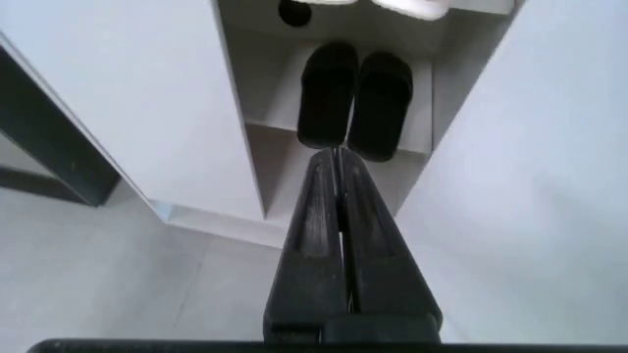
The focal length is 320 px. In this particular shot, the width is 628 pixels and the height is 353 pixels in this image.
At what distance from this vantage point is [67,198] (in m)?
0.798

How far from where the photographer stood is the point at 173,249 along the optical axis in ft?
2.421

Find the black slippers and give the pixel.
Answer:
(379,106)

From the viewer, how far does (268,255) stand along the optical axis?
2.369 feet

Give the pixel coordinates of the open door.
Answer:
(530, 176)
